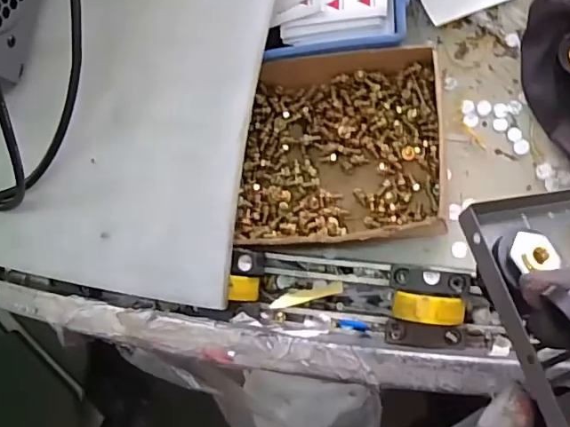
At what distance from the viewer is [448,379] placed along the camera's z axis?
0.30m

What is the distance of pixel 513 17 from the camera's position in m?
0.39

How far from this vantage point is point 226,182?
1.210 ft

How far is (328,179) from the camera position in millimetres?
411

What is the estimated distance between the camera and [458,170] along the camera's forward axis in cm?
39.4

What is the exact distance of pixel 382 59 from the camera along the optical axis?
1.297 ft

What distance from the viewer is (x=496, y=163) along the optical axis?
1.261ft

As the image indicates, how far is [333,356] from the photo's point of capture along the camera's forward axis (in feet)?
1.06
